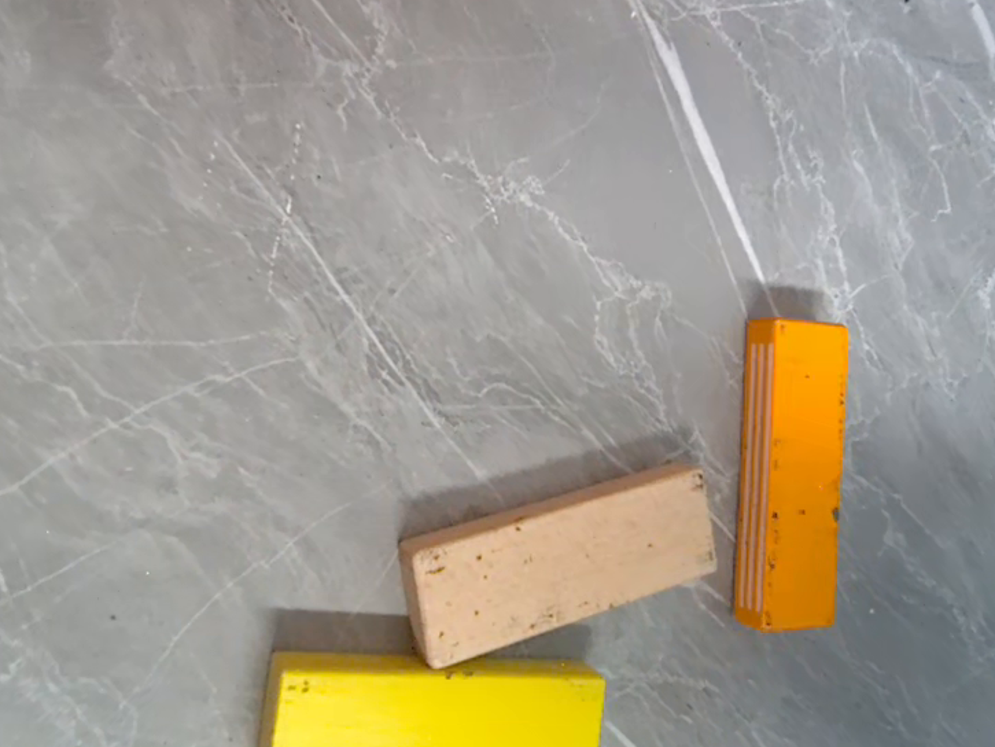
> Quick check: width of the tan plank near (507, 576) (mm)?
About 32 mm across.
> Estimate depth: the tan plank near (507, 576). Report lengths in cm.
About 24.2 cm from the camera.
